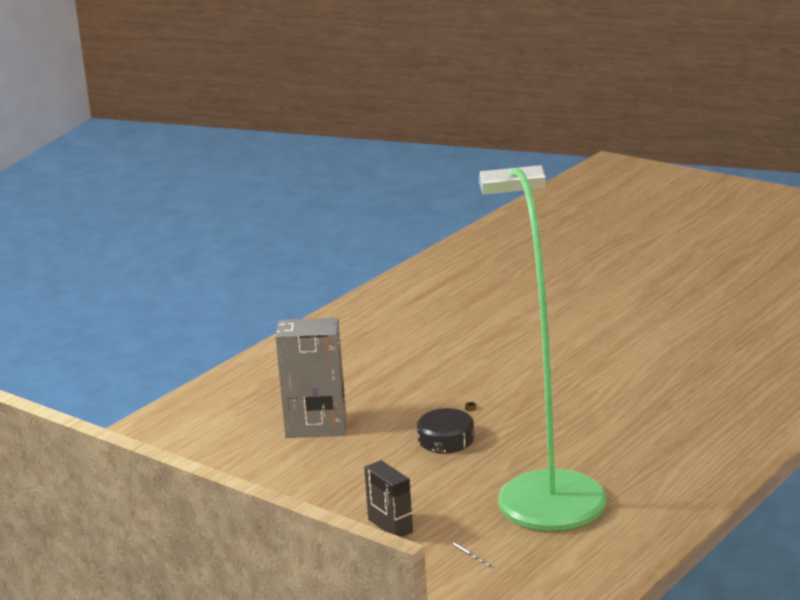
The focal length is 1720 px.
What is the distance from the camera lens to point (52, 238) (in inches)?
206.29

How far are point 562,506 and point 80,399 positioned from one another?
7.014 feet

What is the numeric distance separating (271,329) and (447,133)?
1.475 m

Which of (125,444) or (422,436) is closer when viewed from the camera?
(125,444)

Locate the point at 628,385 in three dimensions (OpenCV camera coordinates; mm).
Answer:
(360, 135, 2713)

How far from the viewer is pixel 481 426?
2.619 meters

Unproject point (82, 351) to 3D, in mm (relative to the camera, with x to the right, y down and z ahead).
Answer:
(-828, 134, 4496)

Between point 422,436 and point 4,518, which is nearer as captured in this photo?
point 4,518

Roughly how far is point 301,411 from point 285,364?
82mm

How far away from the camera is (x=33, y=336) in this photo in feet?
15.088

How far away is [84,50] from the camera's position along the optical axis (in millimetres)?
6204

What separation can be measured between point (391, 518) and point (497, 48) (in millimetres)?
3458

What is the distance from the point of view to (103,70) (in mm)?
6208

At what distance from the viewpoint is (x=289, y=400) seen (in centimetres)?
259.3

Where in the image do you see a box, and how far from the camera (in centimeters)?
[311, 377], 257.7 centimeters

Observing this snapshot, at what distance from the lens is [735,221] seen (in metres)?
3.304

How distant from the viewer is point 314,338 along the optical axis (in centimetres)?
255.0

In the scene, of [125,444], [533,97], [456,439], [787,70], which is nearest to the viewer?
[125,444]
